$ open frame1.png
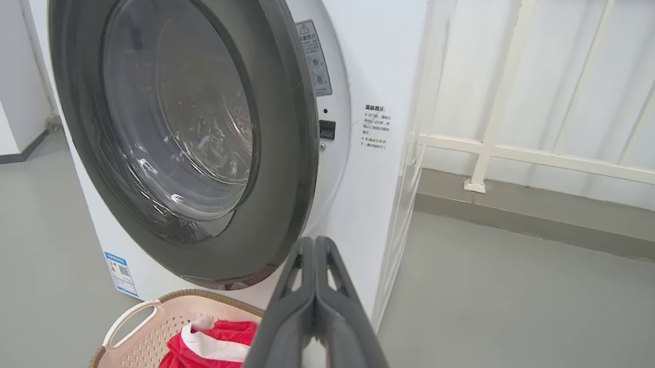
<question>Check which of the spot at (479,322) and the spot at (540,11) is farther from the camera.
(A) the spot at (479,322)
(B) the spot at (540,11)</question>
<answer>(B) the spot at (540,11)</answer>
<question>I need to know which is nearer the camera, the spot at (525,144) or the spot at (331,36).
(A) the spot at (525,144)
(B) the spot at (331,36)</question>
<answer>(B) the spot at (331,36)</answer>
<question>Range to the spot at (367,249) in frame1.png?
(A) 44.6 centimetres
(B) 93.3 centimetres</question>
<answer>(A) 44.6 centimetres</answer>
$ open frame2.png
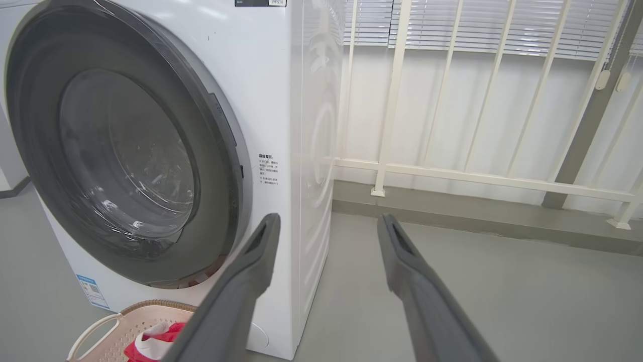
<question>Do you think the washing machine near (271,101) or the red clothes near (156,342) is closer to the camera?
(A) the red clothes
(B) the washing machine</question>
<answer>(B) the washing machine</answer>
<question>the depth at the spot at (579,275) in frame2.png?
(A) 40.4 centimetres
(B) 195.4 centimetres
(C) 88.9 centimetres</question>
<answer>(C) 88.9 centimetres</answer>
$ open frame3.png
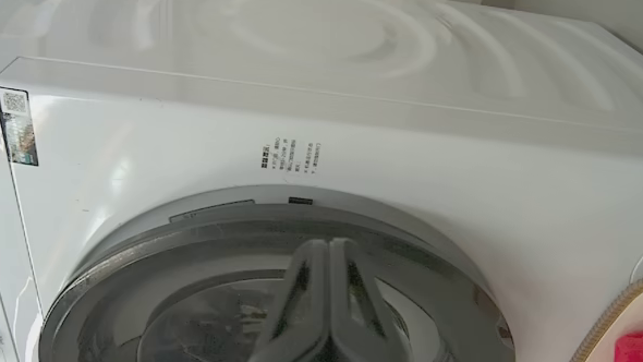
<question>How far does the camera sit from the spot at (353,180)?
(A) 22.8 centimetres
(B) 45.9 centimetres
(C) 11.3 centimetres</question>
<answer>(B) 45.9 centimetres</answer>
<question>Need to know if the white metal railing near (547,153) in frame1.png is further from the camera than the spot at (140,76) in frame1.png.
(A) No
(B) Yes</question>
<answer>(B) Yes</answer>
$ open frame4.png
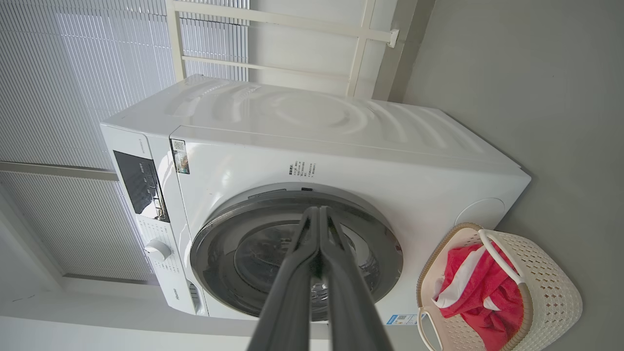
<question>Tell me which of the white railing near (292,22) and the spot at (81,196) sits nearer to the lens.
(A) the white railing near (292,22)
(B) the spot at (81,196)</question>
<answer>(A) the white railing near (292,22)</answer>
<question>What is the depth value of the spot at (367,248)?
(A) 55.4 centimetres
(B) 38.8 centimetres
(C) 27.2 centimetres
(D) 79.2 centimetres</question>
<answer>(A) 55.4 centimetres</answer>
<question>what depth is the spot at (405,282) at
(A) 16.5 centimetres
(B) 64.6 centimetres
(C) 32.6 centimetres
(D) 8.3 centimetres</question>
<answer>(B) 64.6 centimetres</answer>
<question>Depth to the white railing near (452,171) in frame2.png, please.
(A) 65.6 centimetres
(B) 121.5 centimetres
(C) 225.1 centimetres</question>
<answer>(B) 121.5 centimetres</answer>
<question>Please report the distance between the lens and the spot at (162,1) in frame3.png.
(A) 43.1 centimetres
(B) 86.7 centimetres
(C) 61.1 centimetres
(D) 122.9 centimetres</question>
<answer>(C) 61.1 centimetres</answer>
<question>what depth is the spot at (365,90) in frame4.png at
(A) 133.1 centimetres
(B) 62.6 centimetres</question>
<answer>(A) 133.1 centimetres</answer>
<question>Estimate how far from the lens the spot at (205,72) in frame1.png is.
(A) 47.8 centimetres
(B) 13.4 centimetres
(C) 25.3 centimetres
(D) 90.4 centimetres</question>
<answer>(A) 47.8 centimetres</answer>
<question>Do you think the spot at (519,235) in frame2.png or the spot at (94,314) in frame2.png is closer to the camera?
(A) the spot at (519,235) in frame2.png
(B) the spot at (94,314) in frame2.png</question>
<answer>(B) the spot at (94,314) in frame2.png</answer>
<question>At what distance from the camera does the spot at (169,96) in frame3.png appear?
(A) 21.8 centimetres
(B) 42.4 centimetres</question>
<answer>(B) 42.4 centimetres</answer>
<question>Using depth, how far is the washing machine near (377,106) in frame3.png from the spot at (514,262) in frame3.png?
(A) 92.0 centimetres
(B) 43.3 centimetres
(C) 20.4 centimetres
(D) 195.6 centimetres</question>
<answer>(C) 20.4 centimetres</answer>
